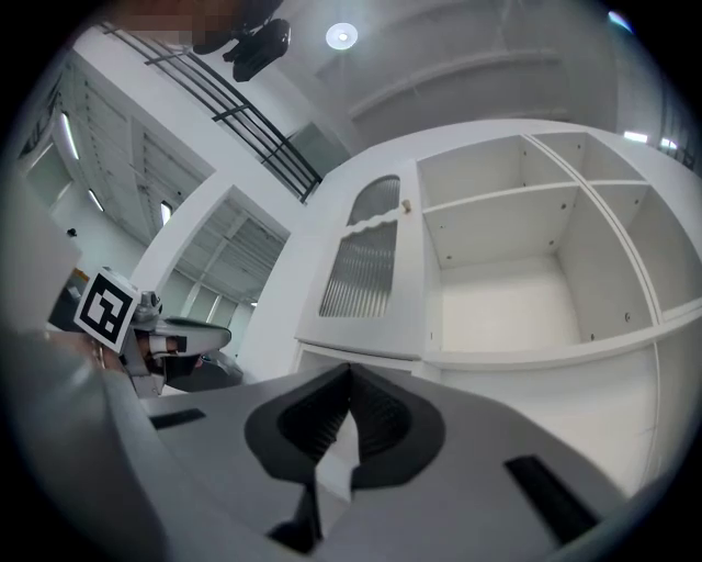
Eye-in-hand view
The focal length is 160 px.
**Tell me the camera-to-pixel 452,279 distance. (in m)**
0.48 m

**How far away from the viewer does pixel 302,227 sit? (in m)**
1.59 m

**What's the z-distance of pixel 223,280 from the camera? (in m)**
3.68 m

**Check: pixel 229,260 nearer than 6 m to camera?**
Yep

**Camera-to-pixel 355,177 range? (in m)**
1.52 m

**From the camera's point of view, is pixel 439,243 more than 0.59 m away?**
Nope

